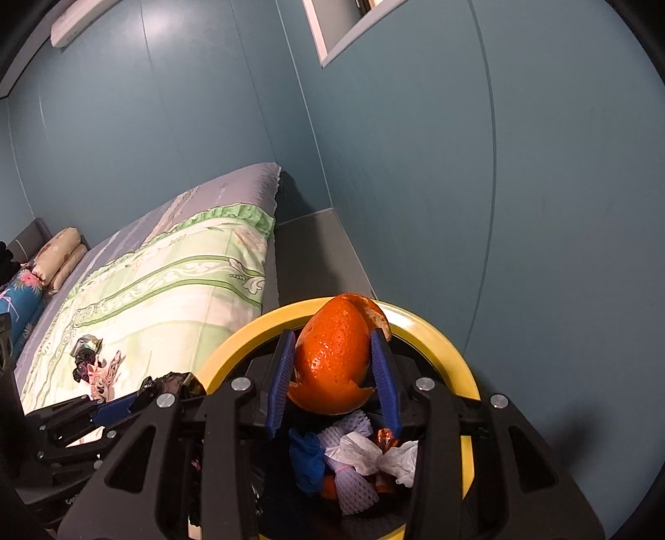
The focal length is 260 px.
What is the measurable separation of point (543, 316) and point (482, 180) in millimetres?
134

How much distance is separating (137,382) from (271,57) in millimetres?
1640

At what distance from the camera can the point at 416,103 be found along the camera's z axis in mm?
253

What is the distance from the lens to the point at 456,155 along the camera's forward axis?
0.733ft

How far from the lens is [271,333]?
10.67 inches

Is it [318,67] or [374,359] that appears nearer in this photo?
[374,359]

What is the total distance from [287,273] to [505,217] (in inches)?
46.31

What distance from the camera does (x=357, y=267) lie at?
3.900 ft

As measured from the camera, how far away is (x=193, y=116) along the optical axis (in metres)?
1.193

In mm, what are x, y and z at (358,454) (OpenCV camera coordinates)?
(38, 254, 285)

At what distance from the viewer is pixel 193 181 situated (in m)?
1.439

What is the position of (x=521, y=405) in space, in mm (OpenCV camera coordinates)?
(210, 149, 193)

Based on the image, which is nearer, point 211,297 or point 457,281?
point 457,281

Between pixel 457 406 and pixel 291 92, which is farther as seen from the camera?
pixel 291 92

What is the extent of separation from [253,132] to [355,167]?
3.304 feet

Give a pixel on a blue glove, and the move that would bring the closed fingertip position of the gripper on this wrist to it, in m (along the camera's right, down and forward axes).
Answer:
(307, 458), offset (-0.035, 0.230, 0.160)

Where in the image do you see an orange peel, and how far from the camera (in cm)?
(334, 357), 10.7 cm

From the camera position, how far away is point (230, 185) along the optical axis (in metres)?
1.113

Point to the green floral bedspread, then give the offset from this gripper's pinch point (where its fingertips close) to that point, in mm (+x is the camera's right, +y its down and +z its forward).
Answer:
[166, 298], offset (-301, 15, 265)

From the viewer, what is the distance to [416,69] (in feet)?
0.701
